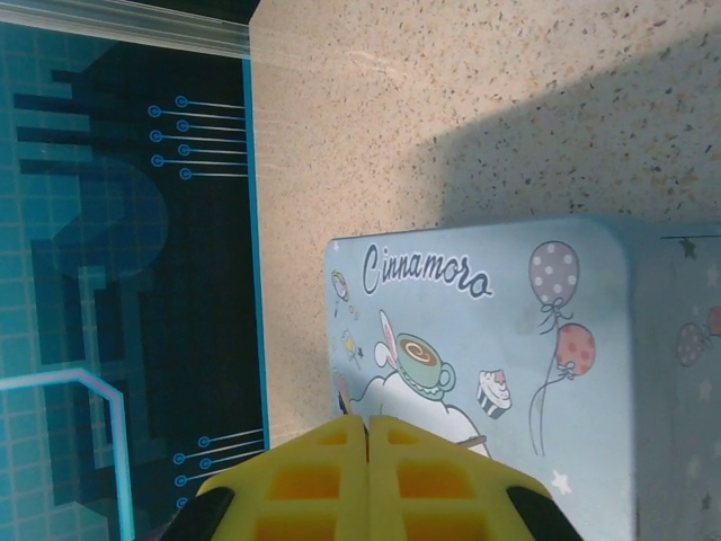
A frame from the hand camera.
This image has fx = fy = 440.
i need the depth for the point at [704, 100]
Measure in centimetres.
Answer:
approx. 14.6 centimetres
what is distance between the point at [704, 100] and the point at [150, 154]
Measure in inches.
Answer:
approx. 26.8 inches
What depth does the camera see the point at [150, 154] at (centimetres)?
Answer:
approx. 65.8 centimetres
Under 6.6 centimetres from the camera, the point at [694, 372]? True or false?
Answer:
false
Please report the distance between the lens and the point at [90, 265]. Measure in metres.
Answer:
approx. 0.629 metres
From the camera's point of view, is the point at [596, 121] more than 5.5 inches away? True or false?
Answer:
true
